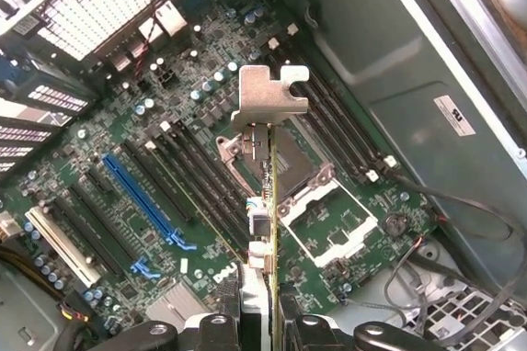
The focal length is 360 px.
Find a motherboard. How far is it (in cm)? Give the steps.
Pixel: (130, 207)
Endpoints: (80, 294), (342, 83)
Span in pixels = √((342 - 80)² + (294 - 83)²) = 336 px
Real span ≈ 30.7 cm
Distance from the camera = focal length × real span / span in pixels = 360 × 30.7 / 336 = 32.9 cm
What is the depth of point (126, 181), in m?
0.320
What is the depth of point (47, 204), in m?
0.319
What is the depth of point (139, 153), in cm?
32.0
